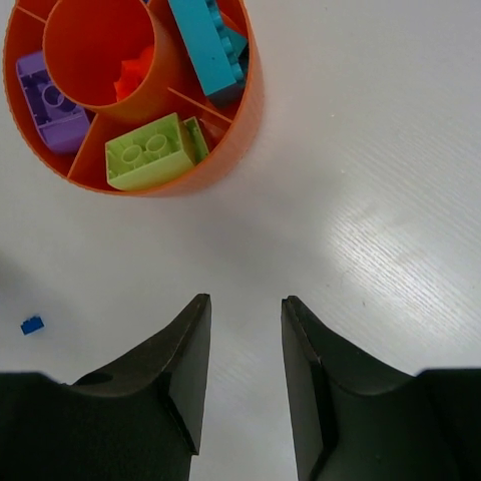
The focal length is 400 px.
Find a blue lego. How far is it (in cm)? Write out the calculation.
Pixel: (201, 27)
Opposite edges: (189, 56), (230, 40)
Size in the image = √((230 - 189)² + (56 - 40)²) = 44 px
Actual size ≈ 2.4 cm
Depth = focal length · actual size / size in the image = 400 · 2.4 / 44 = 21.8 cm
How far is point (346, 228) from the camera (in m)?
0.297
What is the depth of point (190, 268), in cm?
31.8
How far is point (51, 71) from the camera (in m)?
0.201
